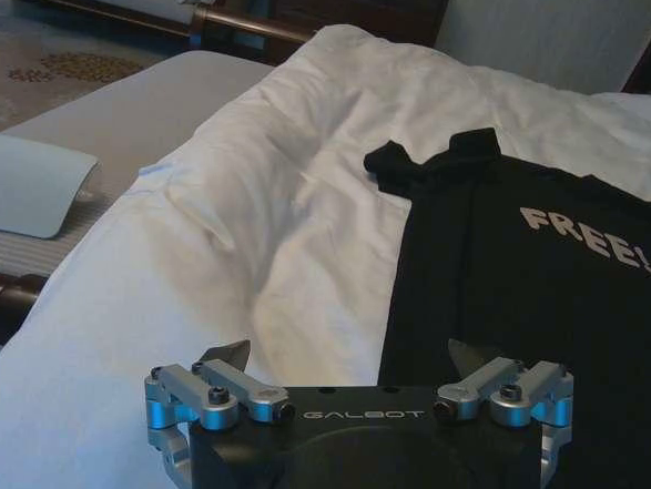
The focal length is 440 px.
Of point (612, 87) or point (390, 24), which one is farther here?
point (612, 87)

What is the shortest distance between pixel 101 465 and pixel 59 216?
0.481 metres

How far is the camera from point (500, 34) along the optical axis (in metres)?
3.263

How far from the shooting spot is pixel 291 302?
1.145 feet

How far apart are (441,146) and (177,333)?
22.81 inches

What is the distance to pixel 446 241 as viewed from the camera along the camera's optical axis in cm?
44.4

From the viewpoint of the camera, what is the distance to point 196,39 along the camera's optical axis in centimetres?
165.3

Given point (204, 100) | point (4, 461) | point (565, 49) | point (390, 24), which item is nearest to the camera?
point (4, 461)

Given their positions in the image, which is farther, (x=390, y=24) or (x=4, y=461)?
(x=390, y=24)

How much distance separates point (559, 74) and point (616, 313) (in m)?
3.567

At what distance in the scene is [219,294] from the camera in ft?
0.960

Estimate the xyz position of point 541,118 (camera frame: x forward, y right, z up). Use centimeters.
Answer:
(106.4, 52.8, 30.9)

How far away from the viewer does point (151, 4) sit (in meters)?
2.776

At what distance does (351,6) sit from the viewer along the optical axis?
2864mm

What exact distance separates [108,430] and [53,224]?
0.465 meters

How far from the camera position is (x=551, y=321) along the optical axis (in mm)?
394

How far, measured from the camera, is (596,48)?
3.228 meters

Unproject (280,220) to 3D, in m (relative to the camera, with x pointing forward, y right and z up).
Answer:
(0.412, -0.043, 0.023)

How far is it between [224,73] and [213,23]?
37.7 centimetres

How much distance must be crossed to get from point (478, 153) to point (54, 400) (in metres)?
0.554

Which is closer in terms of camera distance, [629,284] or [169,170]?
[169,170]

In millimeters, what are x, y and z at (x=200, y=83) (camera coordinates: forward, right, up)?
(1273, -364, 467)

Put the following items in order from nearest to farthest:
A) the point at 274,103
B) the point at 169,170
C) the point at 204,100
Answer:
the point at 169,170 < the point at 274,103 < the point at 204,100
